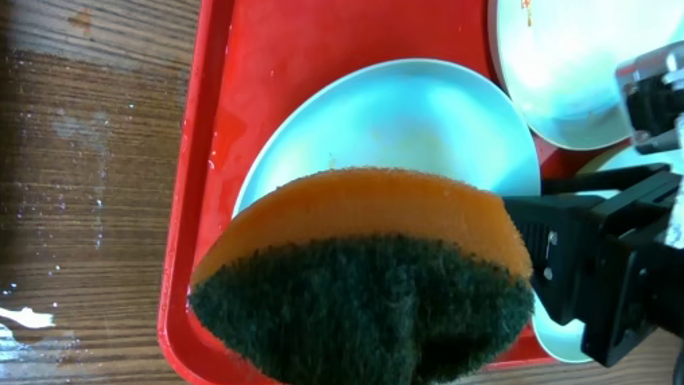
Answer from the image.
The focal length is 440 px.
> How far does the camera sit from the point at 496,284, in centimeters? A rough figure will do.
6 cm
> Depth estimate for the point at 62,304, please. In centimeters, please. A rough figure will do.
20 cm
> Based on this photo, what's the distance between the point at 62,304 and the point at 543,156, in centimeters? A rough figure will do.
27 cm
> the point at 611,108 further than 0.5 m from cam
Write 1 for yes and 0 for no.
0
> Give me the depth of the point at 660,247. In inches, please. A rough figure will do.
6 in
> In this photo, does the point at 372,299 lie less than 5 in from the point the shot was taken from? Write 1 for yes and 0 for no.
1
